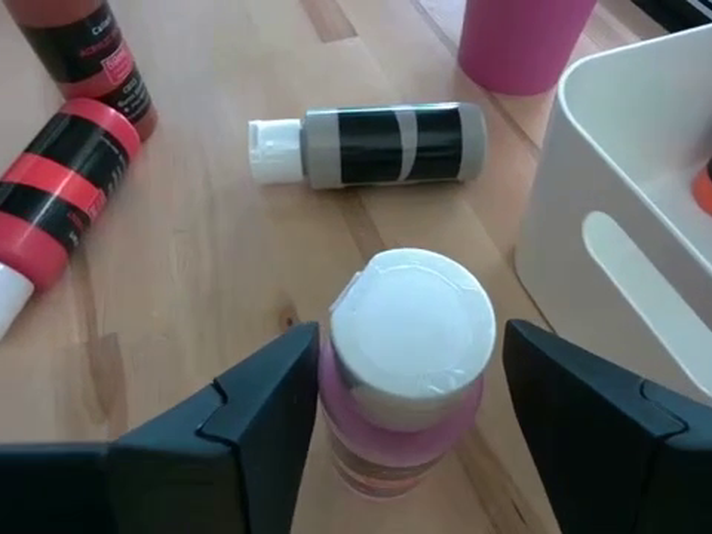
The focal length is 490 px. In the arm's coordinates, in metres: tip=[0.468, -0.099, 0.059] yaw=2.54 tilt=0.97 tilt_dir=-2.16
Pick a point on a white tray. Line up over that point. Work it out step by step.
White tray: pixel (617, 267)
Spot straight below the gripper: (423, 344)
Gap right in the picture ≈ 0.058 m
Gap up in the picture ≈ 0.032 m
Picture right, in the arm's axes = (cos(yaw), sin(yaw)) = (cos(2.54), sin(2.54)) = (-0.824, 0.566)
Picture up, in the arm's axes = (-sin(yaw), cos(yaw)) = (-0.566, -0.824)
Move = gap right × picture right + gap up × picture up = 0.058 × (-0.824, 0.566) + 0.032 × (-0.566, -0.824) = (-0.066, 0.006) m
Goal = tip + move = (0.468, -0.099) + (-0.066, 0.006) = (0.402, -0.093) m
Length of the move = √((-0.066)² + 0.006²) = 0.066 m
Lined up to begin with (within 0.02 m)? 0.066 ≥ 0.02, so no
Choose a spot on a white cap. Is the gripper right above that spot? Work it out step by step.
White cap: pixel (405, 349)
Spot straight below the gripper: (423, 344)
Gap right in the picture ≈ -0.006 m
Gap up in the picture ≈ -0.011 m
Picture right, in the arm's axes = (cos(yaw), sin(yaw)) = (cos(2.54), sin(2.54)) = (-0.824, 0.566)
Picture up, in the arm's axes = (-sin(yaw), cos(yaw)) = (-0.566, -0.824)
Move = gap right × picture right + gap up × picture up = -0.006 × (-0.824, 0.566) + (-0.011) × (-0.566, -0.824) = (0.011, 0.006) m
Goal = tip + move = (0.468, -0.099) + (0.011, 0.006) = (0.479, -0.093) m
Length of the move = √(0.011² + 0.006²) = 0.013 m
Lined up (within 0.02 m)? 0.013 < 0.02, so yes
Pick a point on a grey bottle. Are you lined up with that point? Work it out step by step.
Grey bottle: pixel (373, 147)
Spot straight below the gripper: (423, 344)
Gap right in the picture ≈ -0.012 m
Gap up in the picture ≈ 0.103 m
Picture right, in the arm's axes = (cos(yaw), sin(yaw)) = (cos(2.54), sin(2.54)) = (-0.824, 0.566)
Picture up, in the arm's axes = (-sin(yaw), cos(yaw)) = (-0.566, -0.824)
Move = gap right × picture right + gap up × picture up = -0.012 × (-0.824, 0.566) + 0.103 × (-0.566, -0.824) = (-0.048, -0.092) m
Goal = tip + move = (0.468, -0.099) + (-0.048, -0.092) = (0.420, -0.191) m
Length of the move = √((-0.048)² + (-0.092)²) = 0.104 m
Lined up (within 0.02 m)? 0.104 ≥ 0.02, so no
